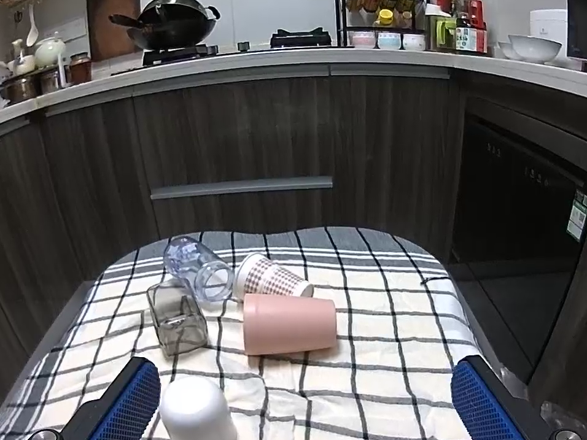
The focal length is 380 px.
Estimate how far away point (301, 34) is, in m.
1.13
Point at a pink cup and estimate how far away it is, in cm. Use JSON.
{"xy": [280, 324], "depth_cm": 41.6}
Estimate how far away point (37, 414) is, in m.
0.34
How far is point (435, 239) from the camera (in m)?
1.24
